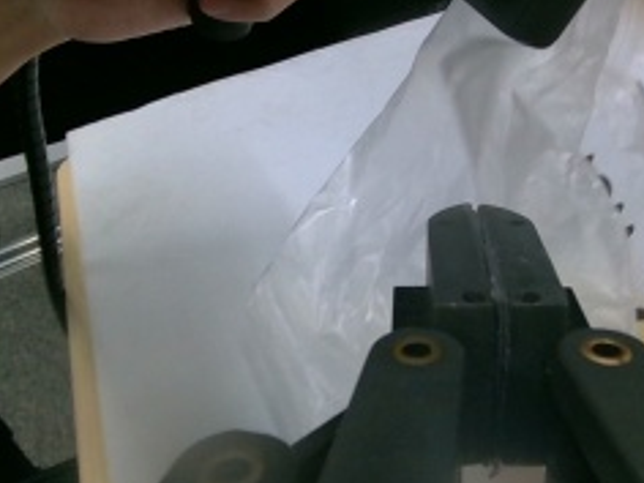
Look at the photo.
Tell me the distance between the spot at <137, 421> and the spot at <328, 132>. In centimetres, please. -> 24.7 centimetres
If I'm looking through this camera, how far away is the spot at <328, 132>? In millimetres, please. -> 476 millimetres
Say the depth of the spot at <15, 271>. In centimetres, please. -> 144.0 centimetres
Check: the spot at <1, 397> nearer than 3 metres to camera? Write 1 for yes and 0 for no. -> 1
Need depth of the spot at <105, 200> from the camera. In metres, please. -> 0.476 metres
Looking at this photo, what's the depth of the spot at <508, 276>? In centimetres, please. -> 8.3 centimetres
